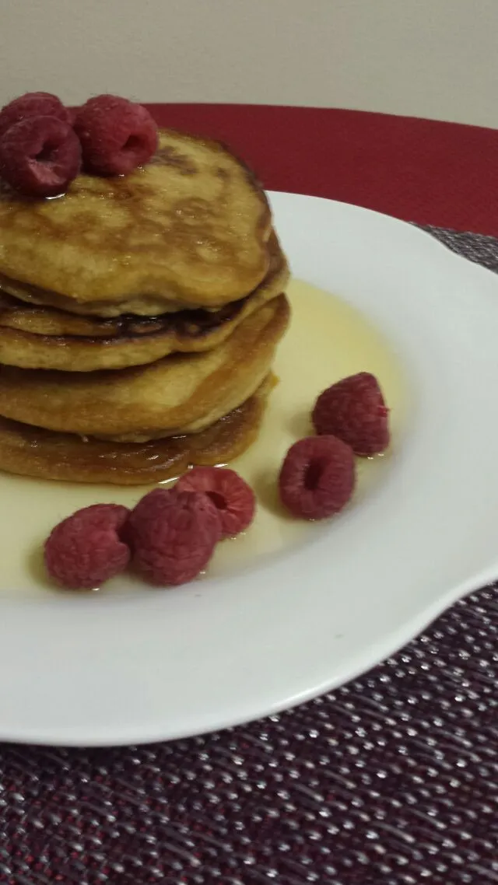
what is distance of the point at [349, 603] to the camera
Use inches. 10.4 inches
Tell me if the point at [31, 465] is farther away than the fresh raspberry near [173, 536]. yep
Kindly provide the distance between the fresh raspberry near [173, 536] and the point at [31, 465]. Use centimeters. 5.8 centimeters
